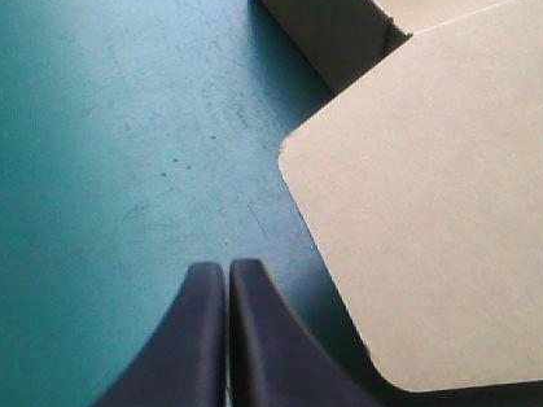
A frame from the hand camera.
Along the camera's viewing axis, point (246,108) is 42.9 cm out.
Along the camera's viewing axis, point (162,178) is 39.4 cm out.
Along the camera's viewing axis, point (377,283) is 25.4 cm out.
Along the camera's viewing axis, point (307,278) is 36.1 cm out.
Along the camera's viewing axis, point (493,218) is 25.0 cm out.
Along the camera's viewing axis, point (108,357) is 33.1 cm out.
